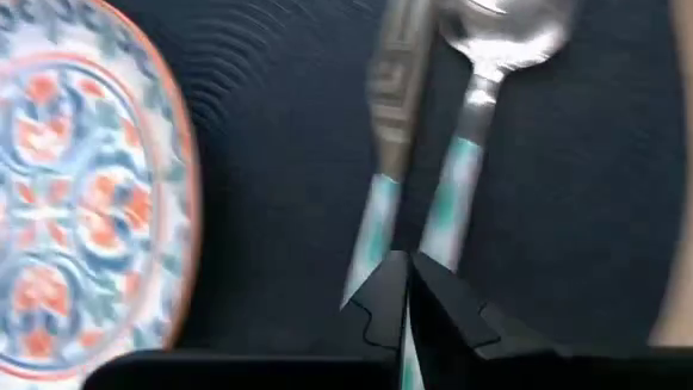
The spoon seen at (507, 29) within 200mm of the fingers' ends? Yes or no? Yes
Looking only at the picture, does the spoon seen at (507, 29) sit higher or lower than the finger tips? Higher
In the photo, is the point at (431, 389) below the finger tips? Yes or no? Yes
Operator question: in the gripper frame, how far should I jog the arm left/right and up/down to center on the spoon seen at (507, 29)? Right by 35mm, up by 66mm
